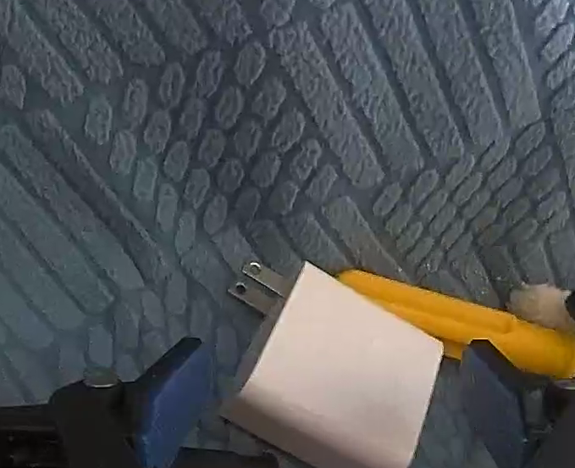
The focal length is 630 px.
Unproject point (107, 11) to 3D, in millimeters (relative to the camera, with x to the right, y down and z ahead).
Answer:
(-43, -52, 140)

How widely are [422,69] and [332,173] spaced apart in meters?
0.042

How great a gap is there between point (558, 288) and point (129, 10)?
18.5cm

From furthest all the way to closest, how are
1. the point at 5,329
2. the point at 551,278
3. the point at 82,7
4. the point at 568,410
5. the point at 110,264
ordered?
the point at 551,278
the point at 110,264
the point at 5,329
the point at 82,7
the point at 568,410

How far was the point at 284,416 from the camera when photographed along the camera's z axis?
0.168 m

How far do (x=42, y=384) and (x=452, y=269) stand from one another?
148 millimetres

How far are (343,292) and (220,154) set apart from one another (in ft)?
0.181

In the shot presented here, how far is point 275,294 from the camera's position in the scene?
8.01 inches

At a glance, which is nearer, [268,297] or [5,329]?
[5,329]

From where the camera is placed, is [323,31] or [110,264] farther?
[110,264]

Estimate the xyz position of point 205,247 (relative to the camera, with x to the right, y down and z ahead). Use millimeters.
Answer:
(-25, 4, 196)

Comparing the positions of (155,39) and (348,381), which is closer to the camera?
(155,39)

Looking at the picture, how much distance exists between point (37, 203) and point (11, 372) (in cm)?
4.8

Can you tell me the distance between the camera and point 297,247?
0.204 metres

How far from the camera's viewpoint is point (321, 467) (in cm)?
18.0

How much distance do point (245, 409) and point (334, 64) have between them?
0.311 feet

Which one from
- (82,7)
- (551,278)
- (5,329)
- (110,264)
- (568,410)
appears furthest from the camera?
(551,278)

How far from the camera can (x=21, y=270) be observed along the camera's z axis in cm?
17.4

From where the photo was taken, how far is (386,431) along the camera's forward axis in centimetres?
17.4

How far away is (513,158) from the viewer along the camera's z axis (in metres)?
0.191

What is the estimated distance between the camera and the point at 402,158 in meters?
0.184

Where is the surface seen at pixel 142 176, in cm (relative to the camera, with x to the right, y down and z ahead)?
(-4.1, -1.6, 17.7)

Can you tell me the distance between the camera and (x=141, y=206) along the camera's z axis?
183mm
